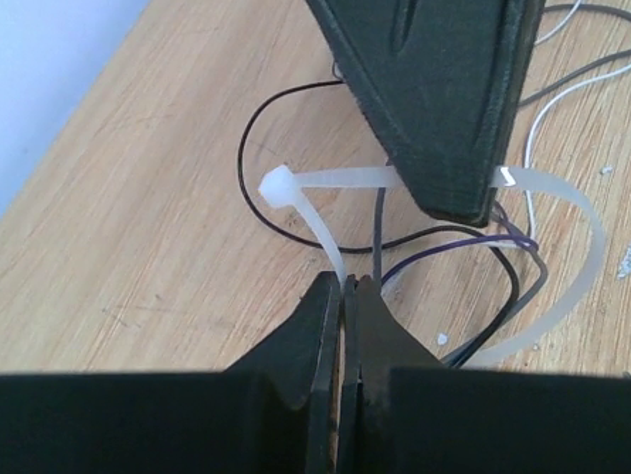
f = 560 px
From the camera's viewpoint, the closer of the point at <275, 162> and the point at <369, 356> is the point at <369, 356>.
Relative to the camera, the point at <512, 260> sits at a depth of 24.6 cm.
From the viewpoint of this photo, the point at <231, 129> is 41.1 cm away.
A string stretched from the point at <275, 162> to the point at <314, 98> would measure 5.4 cm.
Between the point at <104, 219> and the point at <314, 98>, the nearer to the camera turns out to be the point at <314, 98>.
